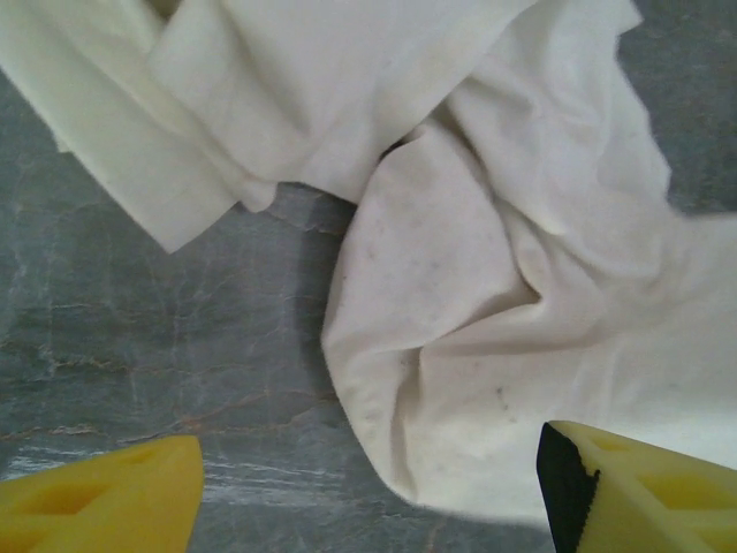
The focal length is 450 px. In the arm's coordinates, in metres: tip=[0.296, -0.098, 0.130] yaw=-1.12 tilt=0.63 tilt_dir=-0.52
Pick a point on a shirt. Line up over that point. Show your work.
Shirt: pixel (507, 300)
Where the gripper would land: (229, 333)
Error right in the picture ≈ 0.124 m
Error up in the picture ≈ 0.008 m
Picture right, in the arm's axes = (cos(yaw), sin(yaw)) = (cos(-1.12), sin(-1.12)) = (0.436, -0.900)
Picture up, in the arm's axes = (-sin(yaw), cos(yaw)) = (0.900, 0.436)
Move = error right × picture right + error up × picture up = 0.124 × (0.436, -0.900) + 0.008 × (0.900, 0.436) = (0.061, -0.108) m
Target = tip + move = (0.296, -0.098) + (0.061, -0.108) = (0.357, -0.206) m
Distance to move = √(0.061² + (-0.108)²) = 0.124 m
Lined up before moving (within 0.02 m)? 0.124 ≥ 0.02, so no
